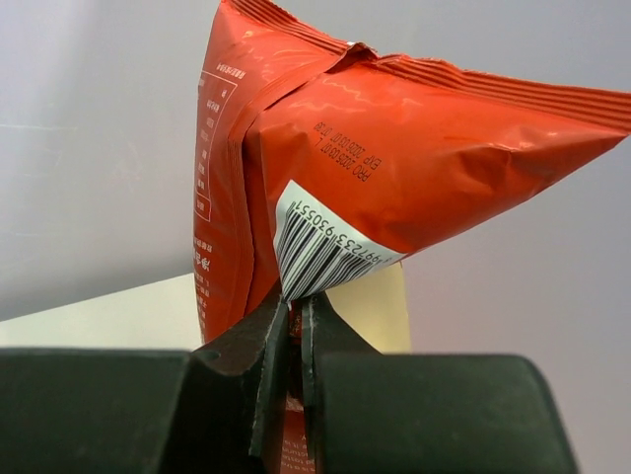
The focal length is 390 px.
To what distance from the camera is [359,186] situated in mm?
101

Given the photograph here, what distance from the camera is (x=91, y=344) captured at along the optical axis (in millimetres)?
658

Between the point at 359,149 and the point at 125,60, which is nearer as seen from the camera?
the point at 359,149

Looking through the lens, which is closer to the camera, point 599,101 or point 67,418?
point 67,418

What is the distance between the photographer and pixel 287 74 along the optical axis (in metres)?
0.13

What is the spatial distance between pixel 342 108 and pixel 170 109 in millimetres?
656

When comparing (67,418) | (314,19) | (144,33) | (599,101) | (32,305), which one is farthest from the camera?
(32,305)

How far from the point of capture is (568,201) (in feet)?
1.03

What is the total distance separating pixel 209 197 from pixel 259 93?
0.05 metres

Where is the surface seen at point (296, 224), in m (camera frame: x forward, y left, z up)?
(0.109, 0.006, 0.005)

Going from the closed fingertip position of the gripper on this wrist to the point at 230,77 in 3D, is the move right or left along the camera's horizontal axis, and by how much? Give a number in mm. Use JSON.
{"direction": "left", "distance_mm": 26}

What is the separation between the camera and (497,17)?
0.33m

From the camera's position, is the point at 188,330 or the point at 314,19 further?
the point at 188,330

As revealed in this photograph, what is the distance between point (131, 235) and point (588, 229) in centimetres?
74.2

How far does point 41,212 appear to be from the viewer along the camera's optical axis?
0.65m

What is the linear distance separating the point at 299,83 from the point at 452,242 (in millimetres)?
328

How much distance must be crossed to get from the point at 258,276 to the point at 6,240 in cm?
70.1

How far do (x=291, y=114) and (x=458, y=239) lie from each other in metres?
0.33

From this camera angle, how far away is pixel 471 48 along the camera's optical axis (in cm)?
34.9

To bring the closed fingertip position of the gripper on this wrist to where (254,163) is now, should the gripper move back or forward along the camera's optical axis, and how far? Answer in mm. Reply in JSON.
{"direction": "back", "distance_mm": 25}

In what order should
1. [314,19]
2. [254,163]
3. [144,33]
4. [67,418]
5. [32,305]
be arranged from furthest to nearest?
[32,305], [144,33], [314,19], [254,163], [67,418]

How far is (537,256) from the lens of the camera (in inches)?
13.37

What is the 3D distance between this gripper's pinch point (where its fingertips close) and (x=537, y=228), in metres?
0.28

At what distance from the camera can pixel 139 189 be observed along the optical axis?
0.72 meters

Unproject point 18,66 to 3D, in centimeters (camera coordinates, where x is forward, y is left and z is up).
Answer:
(53.2, 41.4, 24.5)

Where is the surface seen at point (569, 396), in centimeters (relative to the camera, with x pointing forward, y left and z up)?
(34.0, -22.6, -13.7)

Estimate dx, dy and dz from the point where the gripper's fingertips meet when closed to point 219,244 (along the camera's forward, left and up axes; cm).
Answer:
(0.7, 3.3, 1.6)
